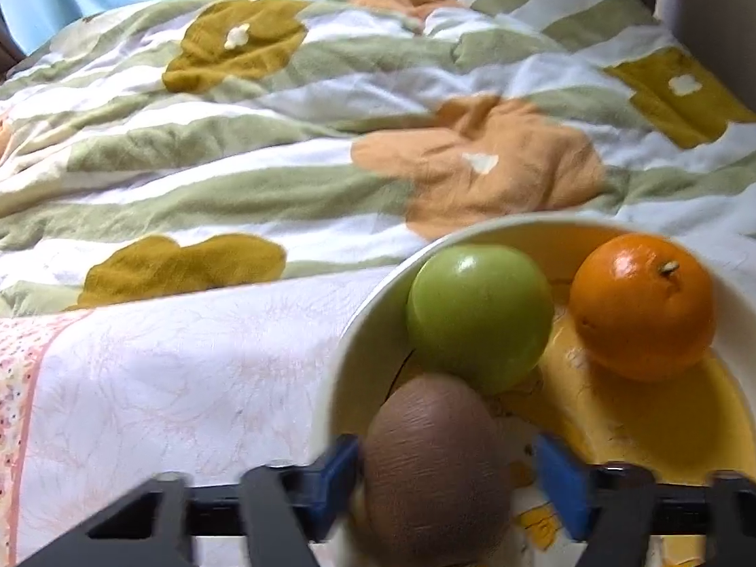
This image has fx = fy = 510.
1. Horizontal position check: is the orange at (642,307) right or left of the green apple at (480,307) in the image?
Right.
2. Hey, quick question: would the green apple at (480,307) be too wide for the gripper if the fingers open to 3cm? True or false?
True.
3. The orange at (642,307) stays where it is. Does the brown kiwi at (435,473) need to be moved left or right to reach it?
Right.
